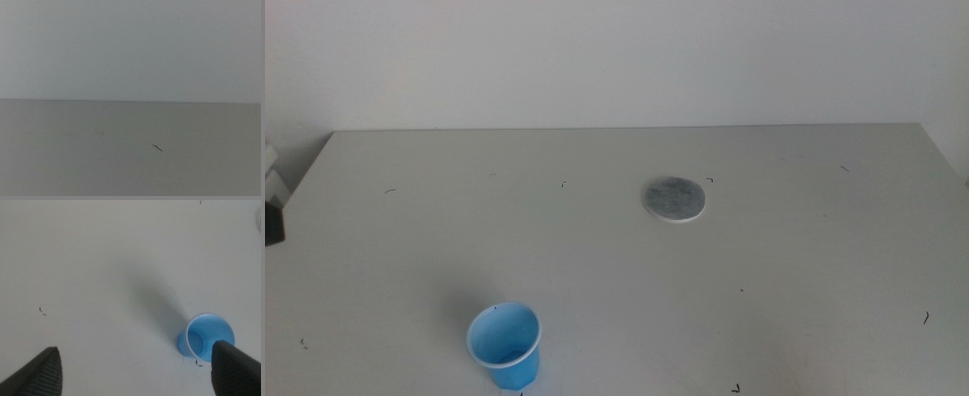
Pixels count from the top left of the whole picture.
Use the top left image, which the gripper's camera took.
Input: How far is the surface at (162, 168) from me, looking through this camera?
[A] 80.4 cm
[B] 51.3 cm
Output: B
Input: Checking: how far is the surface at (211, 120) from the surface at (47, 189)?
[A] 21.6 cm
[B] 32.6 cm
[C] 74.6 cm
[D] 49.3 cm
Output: A
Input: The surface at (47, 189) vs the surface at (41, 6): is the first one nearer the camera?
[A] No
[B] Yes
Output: B
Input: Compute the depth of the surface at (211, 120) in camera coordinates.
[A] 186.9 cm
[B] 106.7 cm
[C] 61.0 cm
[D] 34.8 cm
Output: C
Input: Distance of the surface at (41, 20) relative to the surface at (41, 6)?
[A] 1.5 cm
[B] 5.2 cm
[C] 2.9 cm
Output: A
